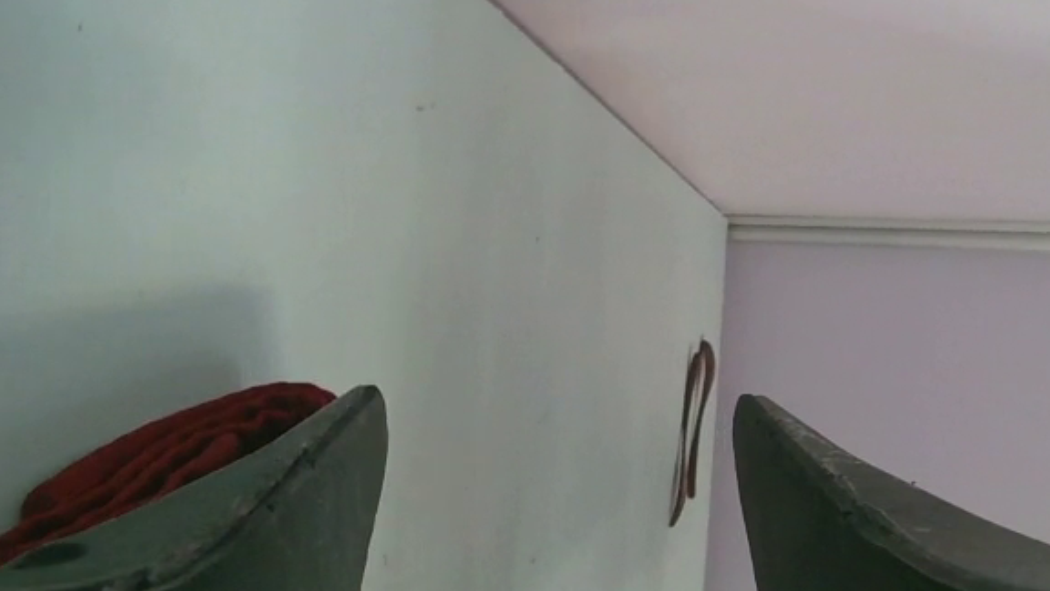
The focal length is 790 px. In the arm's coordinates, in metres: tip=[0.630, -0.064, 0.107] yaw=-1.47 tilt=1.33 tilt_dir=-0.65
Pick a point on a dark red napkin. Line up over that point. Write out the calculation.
Dark red napkin: pixel (186, 445)
Where the gripper would land: (232, 383)
Gap right in the image ~ -0.017 m
Gap up in the image ~ -0.010 m
Image right, in the arm's axes = (cos(yaw), sin(yaw)) = (cos(-1.47), sin(-1.47)) = (0.101, -0.995)
Image up, in the arm's axes = (-sin(yaw), cos(yaw)) = (0.995, 0.101)
Move = gap right * image right + gap up * image up = -0.017 * (0.101, -0.995) + (-0.010) * (0.995, 0.101) = (-0.012, 0.016) m
Target = tip + move = (0.630, -0.064) + (-0.012, 0.016) = (0.618, -0.048) m
Distance to move = sqrt((-0.012)**2 + 0.016**2) = 0.02000 m
Already lined up (within 0.02 m)? 0.02000 >= 0.02, so no
